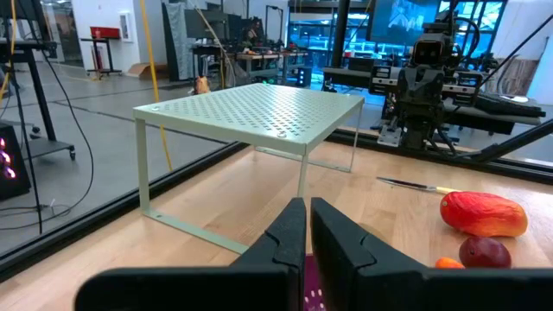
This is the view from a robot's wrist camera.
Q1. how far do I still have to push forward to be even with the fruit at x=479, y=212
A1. 227 mm ahead.

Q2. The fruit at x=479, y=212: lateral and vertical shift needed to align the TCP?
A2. Jog 257 mm right and 139 mm down.

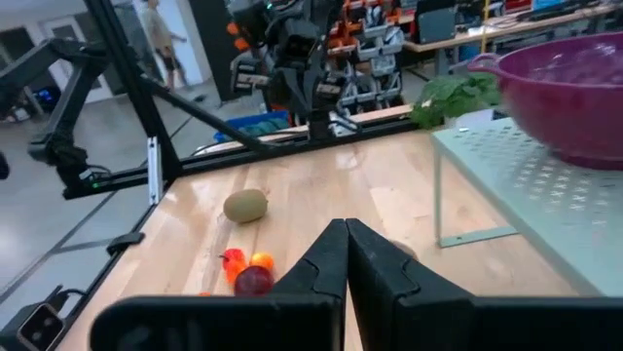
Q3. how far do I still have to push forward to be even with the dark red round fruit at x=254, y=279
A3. 189 mm ahead.

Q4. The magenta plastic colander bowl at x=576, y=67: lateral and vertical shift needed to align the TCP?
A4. Jog 203 mm right and 50 mm up.

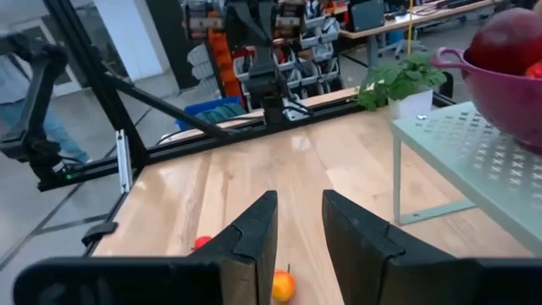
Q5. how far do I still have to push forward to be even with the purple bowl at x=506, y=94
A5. 80 mm ahead.

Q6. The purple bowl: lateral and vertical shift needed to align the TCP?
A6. Jog 139 mm right and 30 mm up.

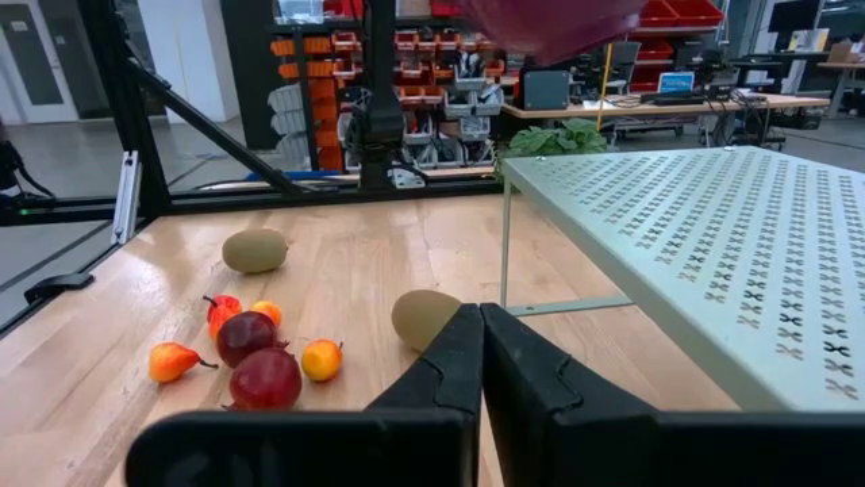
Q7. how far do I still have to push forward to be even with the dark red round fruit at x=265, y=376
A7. 148 mm ahead.

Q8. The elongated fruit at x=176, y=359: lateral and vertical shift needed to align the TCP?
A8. Jog 215 mm left and 149 mm down.

